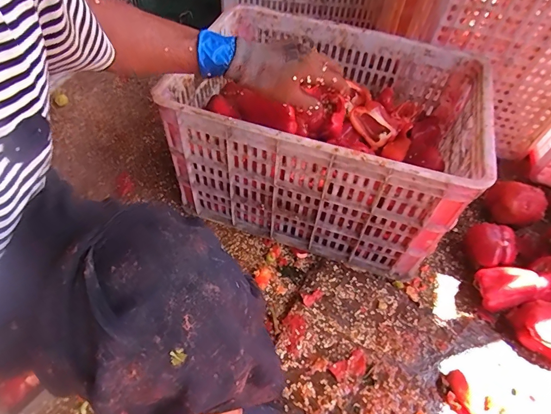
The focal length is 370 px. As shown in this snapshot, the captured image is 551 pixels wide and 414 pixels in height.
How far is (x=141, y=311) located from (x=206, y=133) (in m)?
0.426

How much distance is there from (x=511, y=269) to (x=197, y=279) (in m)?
0.662

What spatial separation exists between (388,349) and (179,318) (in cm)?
52.1

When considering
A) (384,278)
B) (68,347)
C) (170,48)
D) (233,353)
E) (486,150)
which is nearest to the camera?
(68,347)

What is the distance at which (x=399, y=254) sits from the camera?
0.643m

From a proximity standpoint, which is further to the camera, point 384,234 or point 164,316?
point 384,234

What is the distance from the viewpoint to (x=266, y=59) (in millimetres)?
445

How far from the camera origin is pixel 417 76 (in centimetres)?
75.0

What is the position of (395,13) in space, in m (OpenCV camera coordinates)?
(0.361, -0.581, 1.105)

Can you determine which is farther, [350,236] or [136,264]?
[350,236]

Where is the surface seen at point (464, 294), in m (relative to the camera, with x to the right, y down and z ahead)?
(0.357, 0.165, 0.693)

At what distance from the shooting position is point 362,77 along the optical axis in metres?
0.758

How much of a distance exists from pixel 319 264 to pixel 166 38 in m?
0.468

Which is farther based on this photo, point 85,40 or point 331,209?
point 331,209

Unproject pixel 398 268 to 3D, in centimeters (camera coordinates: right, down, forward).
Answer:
(22.4, 11.1, 66.6)

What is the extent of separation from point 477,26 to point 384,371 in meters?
0.707

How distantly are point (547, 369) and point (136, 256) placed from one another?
0.713 m

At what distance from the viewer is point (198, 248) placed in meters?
0.207

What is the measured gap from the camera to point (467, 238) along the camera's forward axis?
2.444 feet

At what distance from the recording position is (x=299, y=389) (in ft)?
1.867

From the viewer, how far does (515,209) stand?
738 mm

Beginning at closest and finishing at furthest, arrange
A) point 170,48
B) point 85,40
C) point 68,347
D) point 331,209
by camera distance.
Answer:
point 68,347, point 85,40, point 170,48, point 331,209

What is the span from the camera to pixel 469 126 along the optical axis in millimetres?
628
